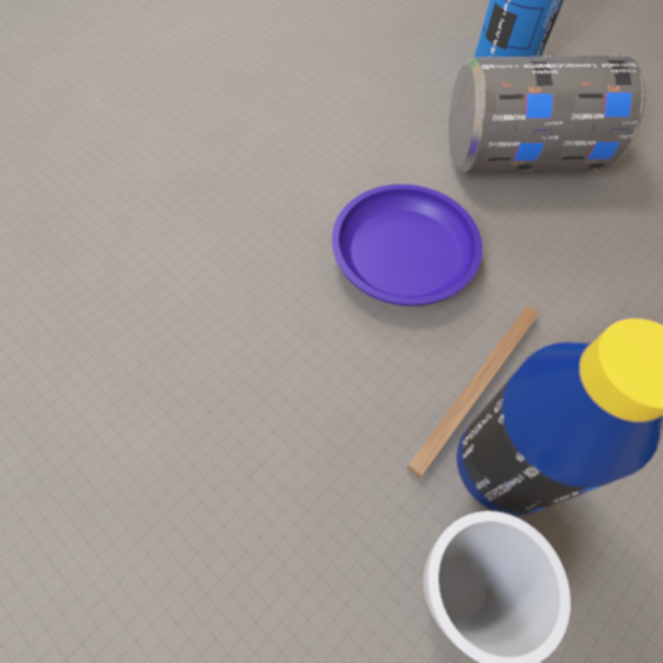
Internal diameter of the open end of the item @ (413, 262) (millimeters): 89
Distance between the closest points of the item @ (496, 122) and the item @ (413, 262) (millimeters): 26
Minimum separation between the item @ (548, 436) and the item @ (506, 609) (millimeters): 16
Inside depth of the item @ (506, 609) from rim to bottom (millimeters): 63
